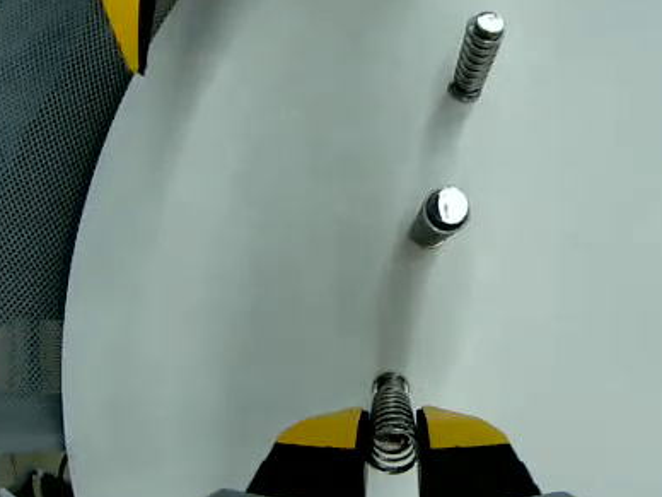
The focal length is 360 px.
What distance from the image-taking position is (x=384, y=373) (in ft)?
0.537

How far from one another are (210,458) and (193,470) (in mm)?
18

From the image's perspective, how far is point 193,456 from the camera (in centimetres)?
17.6

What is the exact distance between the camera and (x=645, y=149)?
148 mm

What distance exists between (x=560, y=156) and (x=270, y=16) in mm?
194

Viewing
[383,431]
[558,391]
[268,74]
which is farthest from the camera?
[268,74]

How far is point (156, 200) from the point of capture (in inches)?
7.56

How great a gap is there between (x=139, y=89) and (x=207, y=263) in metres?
0.134

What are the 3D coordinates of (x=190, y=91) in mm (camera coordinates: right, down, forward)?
(-90, -94, 196)

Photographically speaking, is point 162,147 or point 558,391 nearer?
point 558,391

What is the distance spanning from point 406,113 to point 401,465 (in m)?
0.158

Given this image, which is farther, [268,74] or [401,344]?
[268,74]

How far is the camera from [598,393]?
5.63 inches

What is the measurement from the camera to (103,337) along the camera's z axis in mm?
192

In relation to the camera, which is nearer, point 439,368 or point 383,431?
point 383,431

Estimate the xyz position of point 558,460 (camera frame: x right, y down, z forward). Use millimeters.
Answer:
(118, 119, 143)

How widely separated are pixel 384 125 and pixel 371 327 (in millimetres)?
100

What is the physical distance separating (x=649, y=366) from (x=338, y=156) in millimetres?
213

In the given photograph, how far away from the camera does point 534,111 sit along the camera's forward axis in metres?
0.162

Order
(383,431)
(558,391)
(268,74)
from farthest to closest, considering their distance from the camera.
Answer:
(268,74), (558,391), (383,431)

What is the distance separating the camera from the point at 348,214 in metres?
0.173

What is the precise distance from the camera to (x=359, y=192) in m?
0.173

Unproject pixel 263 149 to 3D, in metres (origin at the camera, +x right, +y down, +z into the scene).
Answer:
(-0.037, -0.052, 0.184)
